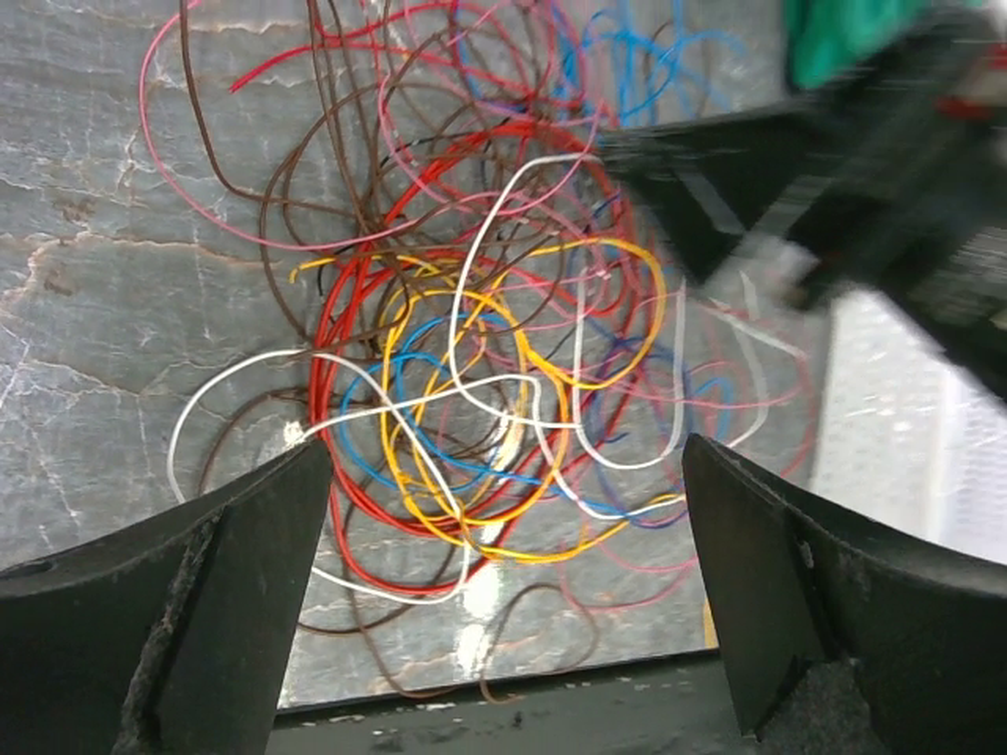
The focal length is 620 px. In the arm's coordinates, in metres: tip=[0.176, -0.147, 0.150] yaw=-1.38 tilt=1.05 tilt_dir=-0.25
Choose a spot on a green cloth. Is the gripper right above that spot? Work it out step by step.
Green cloth: at (829, 32)
Spot straight below the gripper: (316, 431)
Error right in the picture ~ 0.347 m
Error up in the picture ~ 0.272 m
Picture right, in the arm's axes = (cos(yaw), sin(yaw)) = (cos(-1.38), sin(-1.38)) = (0.190, -0.982)
Picture up, in the arm's axes = (-sin(yaw), cos(yaw)) = (0.982, 0.190)
Move = error right * picture right + error up * picture up = 0.347 * (0.190, -0.982) + 0.272 * (0.982, 0.190) = (0.333, -0.289) m
Goal = tip + move = (0.176, -0.147) + (0.333, -0.289) = (0.509, -0.436) m
Distance to move = sqrt(0.333**2 + (-0.289)**2) = 0.441 m
Lined up (within 0.02 m)? 0.441 >= 0.02, so no
